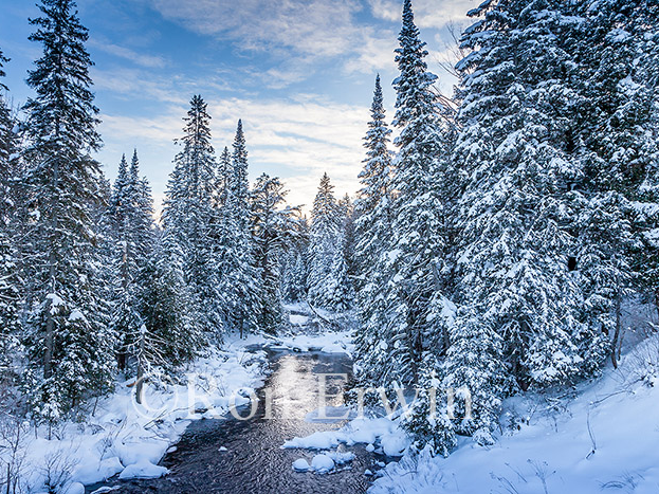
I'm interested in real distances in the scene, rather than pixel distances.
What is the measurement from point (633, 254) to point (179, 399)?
18672 mm

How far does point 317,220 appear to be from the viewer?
48413 millimetres

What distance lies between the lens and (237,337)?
3109 cm

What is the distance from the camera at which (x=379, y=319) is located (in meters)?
14.2

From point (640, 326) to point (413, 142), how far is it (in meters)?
9.18

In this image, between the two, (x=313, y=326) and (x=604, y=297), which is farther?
(x=313, y=326)

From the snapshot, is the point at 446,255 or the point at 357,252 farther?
the point at 357,252

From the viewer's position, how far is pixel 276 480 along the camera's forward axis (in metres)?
10.1

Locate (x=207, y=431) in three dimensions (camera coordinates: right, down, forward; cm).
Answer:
(-483, 728, 1369)

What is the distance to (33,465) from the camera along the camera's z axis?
900 cm

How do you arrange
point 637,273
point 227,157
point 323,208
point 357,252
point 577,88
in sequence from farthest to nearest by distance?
point 323,208, point 227,157, point 357,252, point 577,88, point 637,273

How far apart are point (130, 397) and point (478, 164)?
17061mm

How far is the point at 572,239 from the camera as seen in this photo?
11694 mm

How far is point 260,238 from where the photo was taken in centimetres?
3288

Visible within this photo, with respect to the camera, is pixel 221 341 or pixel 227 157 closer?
pixel 221 341

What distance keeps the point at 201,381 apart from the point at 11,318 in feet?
30.2

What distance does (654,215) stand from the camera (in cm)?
1032

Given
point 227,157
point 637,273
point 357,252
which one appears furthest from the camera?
point 227,157

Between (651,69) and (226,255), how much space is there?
2576 centimetres

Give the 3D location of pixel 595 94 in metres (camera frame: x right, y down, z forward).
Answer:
(9.06, -5.21, 12.47)

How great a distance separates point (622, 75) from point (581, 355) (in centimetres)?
925

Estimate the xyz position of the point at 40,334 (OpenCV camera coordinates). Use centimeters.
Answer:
(-1044, 317, 1221)

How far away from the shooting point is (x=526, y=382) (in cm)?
1186
